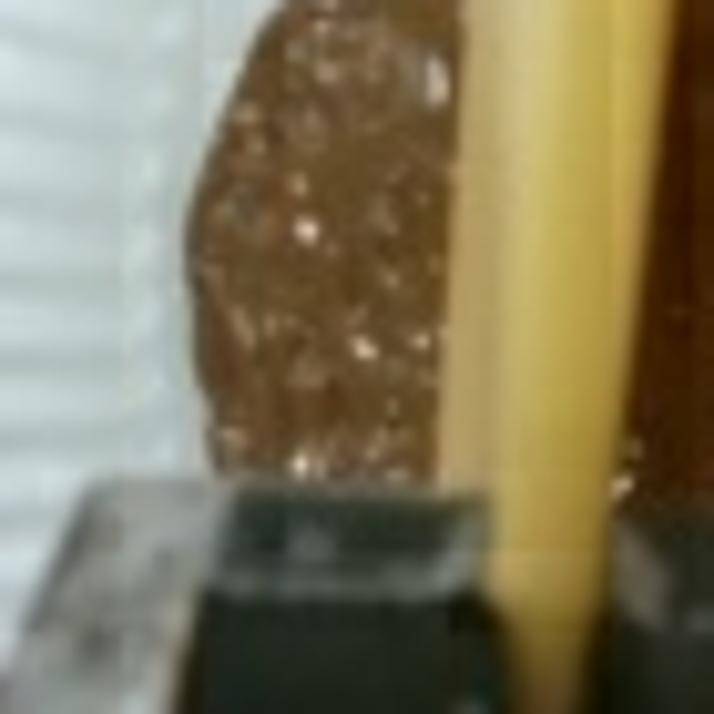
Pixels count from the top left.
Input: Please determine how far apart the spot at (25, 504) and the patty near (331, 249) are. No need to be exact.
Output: 2 inches
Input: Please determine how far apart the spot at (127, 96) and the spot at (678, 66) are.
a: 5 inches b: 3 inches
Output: b
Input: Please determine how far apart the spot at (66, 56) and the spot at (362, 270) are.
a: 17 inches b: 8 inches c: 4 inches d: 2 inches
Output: d
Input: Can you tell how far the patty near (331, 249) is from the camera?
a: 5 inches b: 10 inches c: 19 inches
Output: a
